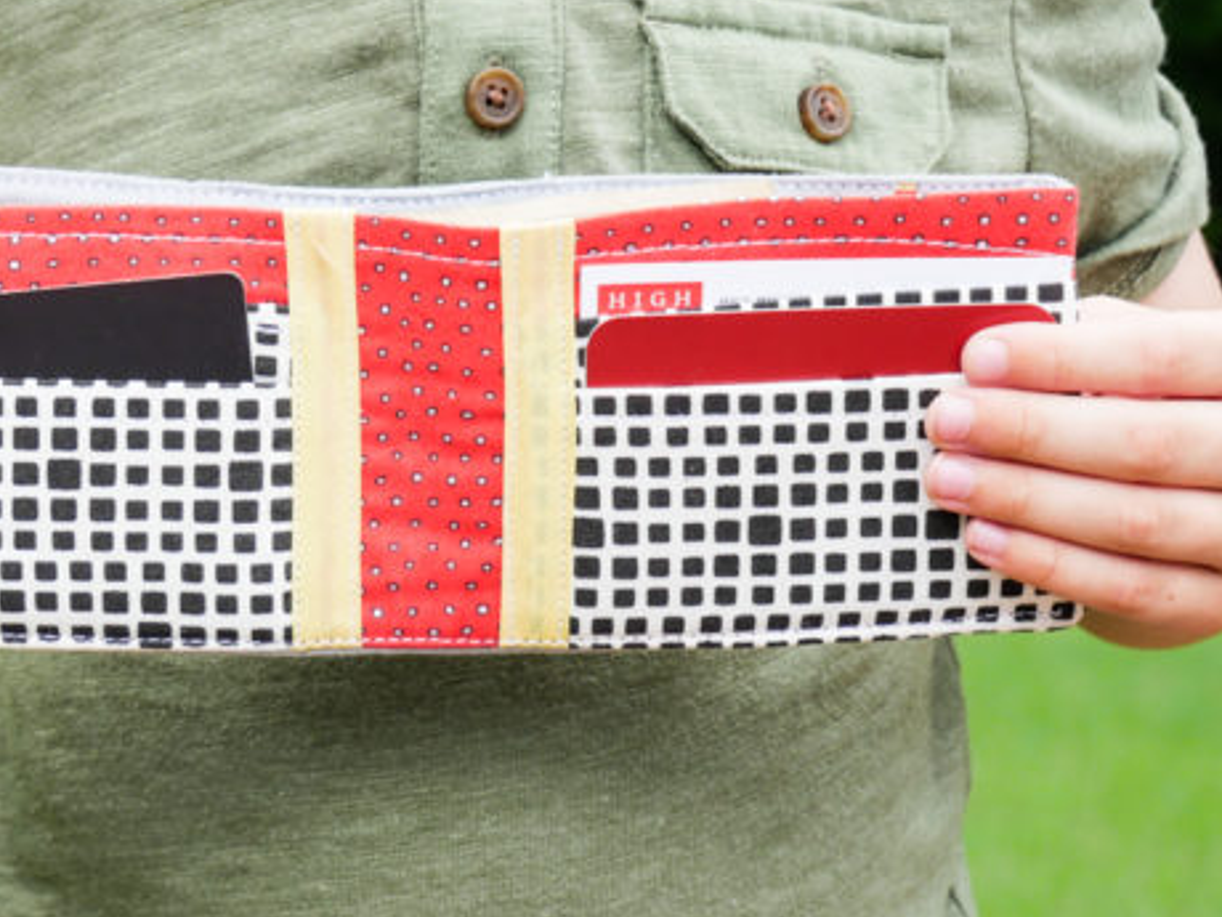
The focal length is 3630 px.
- From the image, estimate how long the red card @ (x=787, y=346) really is.
- about 85 mm
- So how far is the black card @ (x=70, y=333) from the red card @ (x=787, y=346)?
- about 131 mm
- How far from the camera would you say the black card @ (x=70, y=333) is?
- about 661 mm
